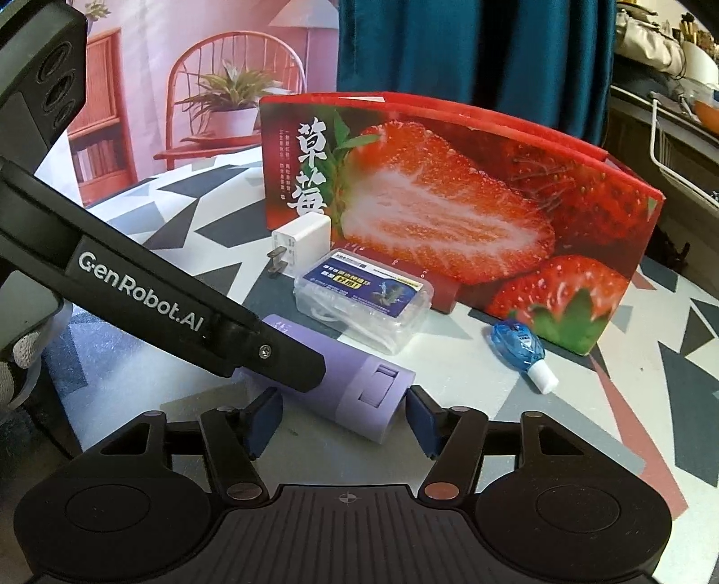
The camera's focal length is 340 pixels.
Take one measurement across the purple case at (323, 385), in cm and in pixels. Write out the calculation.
Physical size ≈ 3.6 cm
Endpoints: (313, 410), (341, 342)
Size in the image = √((341 - 313)² + (410 - 342)²) = 74 px
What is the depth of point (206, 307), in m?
0.080
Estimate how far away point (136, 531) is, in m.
0.040
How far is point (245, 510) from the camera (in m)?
0.052
